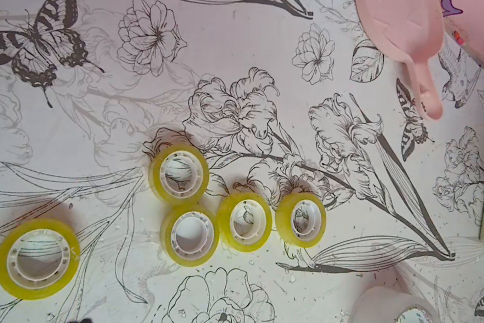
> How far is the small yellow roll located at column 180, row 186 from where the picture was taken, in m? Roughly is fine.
0.29 meters
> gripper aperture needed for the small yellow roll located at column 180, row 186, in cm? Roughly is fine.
5 centimeters
